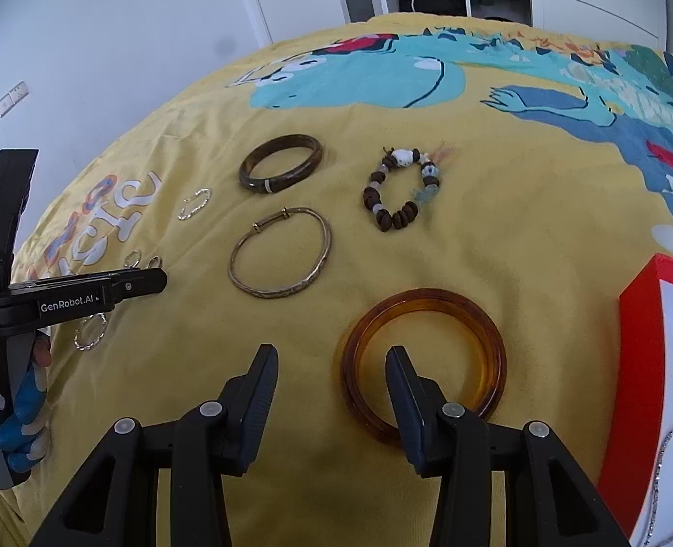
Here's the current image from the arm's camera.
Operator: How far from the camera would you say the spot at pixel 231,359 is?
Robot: 14.3 centimetres.
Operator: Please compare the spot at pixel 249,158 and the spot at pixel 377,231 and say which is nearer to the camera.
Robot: The spot at pixel 377,231.
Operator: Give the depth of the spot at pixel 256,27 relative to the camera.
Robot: 161.0 centimetres.
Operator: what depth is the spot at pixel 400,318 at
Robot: 14.0 centimetres.
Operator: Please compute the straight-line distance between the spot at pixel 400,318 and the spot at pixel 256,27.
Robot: 245.2 centimetres.
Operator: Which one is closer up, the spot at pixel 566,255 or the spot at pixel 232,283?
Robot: The spot at pixel 566,255.
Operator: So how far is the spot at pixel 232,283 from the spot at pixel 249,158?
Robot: 13.5 centimetres.
